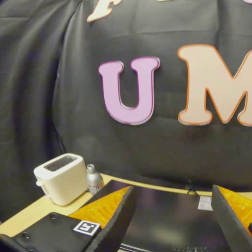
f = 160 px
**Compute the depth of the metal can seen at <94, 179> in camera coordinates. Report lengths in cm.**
It's about 52.1 cm away.

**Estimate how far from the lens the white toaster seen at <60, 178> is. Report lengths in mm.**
Depth: 519 mm.

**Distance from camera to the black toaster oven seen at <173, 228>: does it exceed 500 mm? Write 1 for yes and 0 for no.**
0

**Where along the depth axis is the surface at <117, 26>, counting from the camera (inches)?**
About 23.9 in.

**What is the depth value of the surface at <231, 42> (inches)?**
15.2 in, roughly.

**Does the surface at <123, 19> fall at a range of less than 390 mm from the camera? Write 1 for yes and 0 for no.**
0

